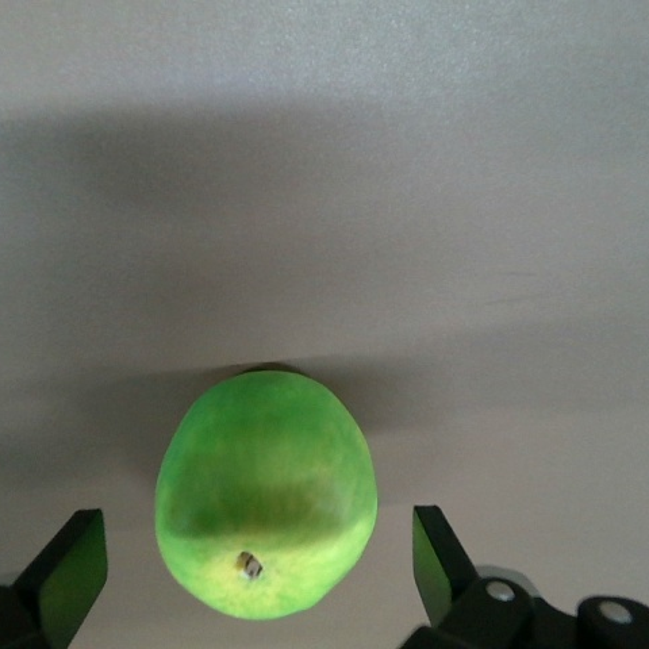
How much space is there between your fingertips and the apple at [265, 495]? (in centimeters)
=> 0.8 centimeters.
